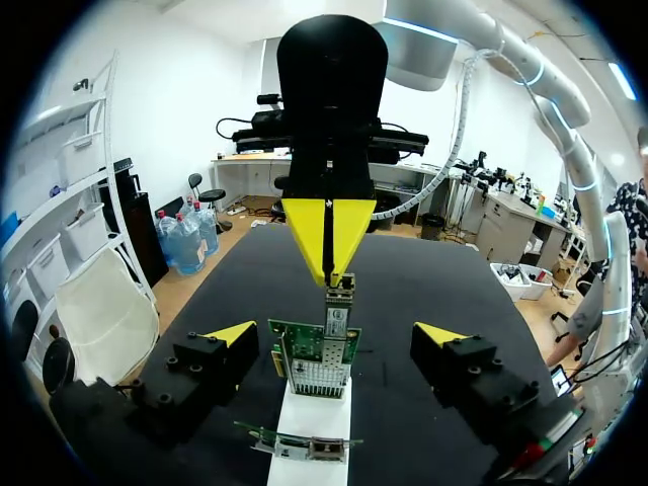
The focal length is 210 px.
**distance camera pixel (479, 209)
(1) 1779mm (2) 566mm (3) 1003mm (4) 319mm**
(1) 1779mm

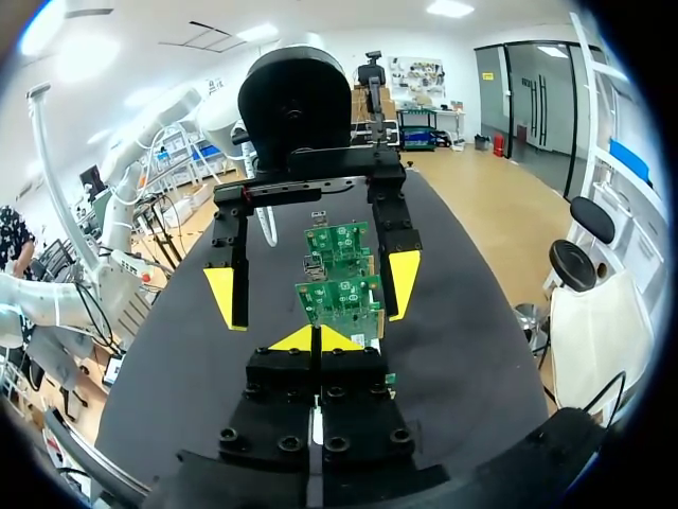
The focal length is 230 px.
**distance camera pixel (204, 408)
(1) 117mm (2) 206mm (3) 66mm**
(2) 206mm

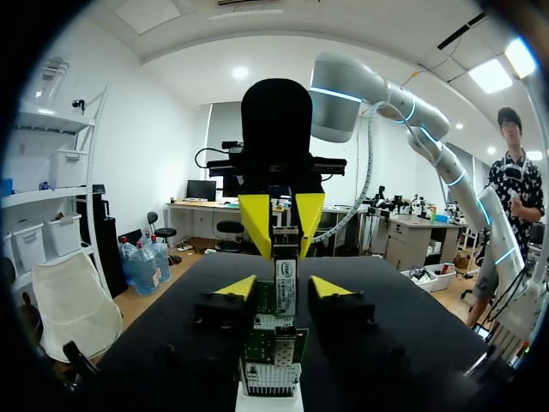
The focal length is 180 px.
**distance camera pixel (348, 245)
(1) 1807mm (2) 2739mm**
(2) 2739mm

